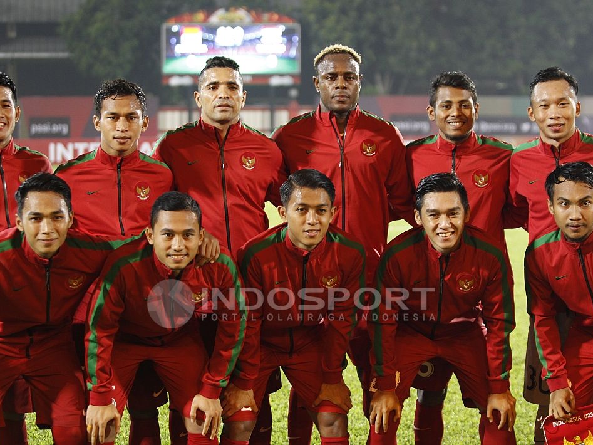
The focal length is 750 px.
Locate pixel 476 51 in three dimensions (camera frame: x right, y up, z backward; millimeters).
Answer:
(7320, 6927, -30668)

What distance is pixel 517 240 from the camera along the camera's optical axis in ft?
33.4

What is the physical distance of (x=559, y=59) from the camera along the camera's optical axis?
1202 inches

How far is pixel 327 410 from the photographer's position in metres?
3.24

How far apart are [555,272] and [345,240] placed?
0.93 metres

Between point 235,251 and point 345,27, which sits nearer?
point 235,251

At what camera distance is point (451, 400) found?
4.62 m

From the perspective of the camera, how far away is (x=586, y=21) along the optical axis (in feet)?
102

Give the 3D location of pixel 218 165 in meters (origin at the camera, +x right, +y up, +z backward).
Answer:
(-0.39, 0.29, -3.76)

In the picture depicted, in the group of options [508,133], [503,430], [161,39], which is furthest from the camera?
[161,39]

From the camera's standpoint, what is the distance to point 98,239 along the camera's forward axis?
131 inches

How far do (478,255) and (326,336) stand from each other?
760mm

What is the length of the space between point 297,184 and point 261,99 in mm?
23917

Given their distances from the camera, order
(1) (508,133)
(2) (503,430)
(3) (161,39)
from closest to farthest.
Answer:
(2) (503,430)
(1) (508,133)
(3) (161,39)

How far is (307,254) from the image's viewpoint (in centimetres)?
334

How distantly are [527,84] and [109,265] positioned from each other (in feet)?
98.7

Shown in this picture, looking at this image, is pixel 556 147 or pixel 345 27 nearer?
pixel 556 147

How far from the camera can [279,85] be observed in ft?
93.2

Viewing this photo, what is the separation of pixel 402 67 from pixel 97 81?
1198cm

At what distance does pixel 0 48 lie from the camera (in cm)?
3016

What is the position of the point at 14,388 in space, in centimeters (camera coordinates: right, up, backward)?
(-127, -75, -337)

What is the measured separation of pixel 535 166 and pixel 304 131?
3.84 feet
